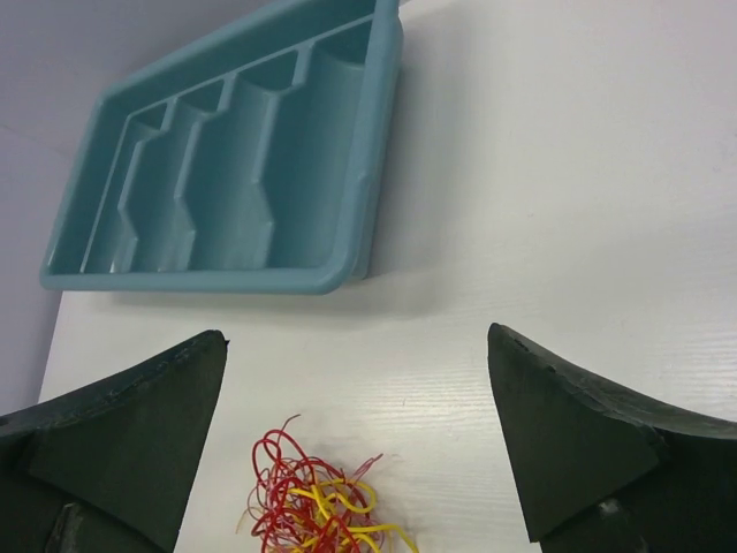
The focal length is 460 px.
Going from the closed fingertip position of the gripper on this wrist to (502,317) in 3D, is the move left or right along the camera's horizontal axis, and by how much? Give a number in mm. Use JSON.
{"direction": "right", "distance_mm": 100}

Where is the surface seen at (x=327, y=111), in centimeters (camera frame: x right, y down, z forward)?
(-4.5, -17.5, 47.1)

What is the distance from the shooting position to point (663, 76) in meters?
0.31

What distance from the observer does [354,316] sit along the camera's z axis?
398 millimetres

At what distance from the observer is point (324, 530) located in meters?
0.31

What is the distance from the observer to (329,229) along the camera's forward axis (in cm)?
42.8

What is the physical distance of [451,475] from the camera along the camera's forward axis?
313mm

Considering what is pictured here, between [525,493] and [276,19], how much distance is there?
469 mm

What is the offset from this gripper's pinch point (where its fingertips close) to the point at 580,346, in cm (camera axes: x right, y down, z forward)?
(14.1, 2.4, 14.3)

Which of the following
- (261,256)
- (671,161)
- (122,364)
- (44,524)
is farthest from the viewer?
(122,364)

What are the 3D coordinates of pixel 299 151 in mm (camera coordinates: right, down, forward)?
(-70, -127, 452)

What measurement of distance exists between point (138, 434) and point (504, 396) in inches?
3.72

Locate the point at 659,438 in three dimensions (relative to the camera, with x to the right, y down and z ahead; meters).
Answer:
(0.039, 0.022, 0.061)

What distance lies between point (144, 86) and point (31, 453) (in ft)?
2.09

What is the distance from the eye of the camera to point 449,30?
0.43 metres

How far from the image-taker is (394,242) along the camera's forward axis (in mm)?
397

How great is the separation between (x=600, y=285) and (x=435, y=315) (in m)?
0.12

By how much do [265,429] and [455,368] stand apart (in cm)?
19.4

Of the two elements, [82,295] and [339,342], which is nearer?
[339,342]

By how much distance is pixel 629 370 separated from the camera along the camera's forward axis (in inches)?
10.73

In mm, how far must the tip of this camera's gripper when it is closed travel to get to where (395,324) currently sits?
226

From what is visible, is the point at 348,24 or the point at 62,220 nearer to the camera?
the point at 348,24

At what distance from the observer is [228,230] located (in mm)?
503

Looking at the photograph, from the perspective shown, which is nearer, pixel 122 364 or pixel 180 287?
pixel 180 287

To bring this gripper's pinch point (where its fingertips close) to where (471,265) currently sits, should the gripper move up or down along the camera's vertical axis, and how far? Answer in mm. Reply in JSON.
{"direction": "up", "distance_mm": 30}

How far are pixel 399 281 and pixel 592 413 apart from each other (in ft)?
1.00

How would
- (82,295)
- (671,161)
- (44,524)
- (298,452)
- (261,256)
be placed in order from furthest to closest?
(82,295)
(261,256)
(298,452)
(671,161)
(44,524)
